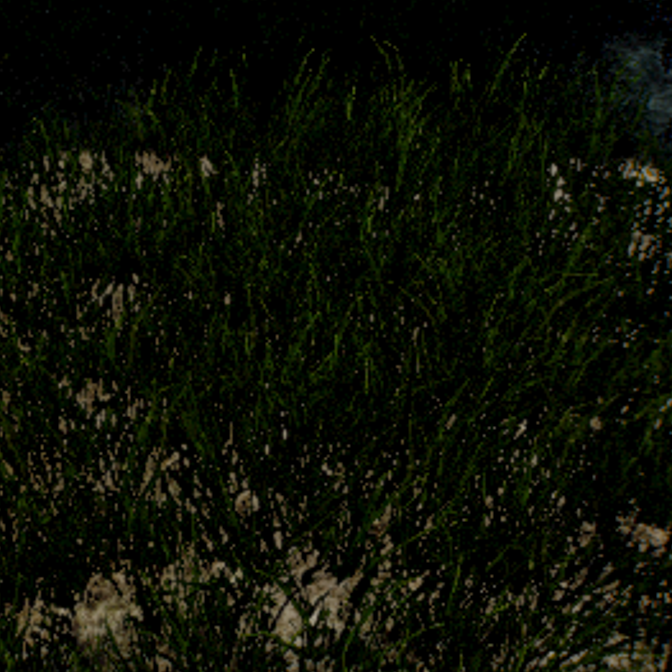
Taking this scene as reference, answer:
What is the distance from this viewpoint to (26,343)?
164 inches

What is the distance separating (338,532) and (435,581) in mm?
399

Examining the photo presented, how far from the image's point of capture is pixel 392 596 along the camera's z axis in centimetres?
320

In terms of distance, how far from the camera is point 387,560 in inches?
141

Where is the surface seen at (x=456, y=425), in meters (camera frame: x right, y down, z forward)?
(0.48, 0.37, 3.79)

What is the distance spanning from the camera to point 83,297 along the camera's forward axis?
4272 mm

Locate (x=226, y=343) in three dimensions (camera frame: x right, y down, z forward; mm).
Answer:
(-553, 19, 3876)

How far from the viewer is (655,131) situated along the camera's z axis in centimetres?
629

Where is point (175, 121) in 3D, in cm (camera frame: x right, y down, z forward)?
(-112, -147, 533)

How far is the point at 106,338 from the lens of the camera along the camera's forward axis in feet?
13.0

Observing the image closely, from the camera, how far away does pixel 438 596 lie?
11.5ft

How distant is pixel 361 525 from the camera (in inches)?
131

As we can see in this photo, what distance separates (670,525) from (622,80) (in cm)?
401

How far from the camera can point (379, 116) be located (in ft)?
17.3
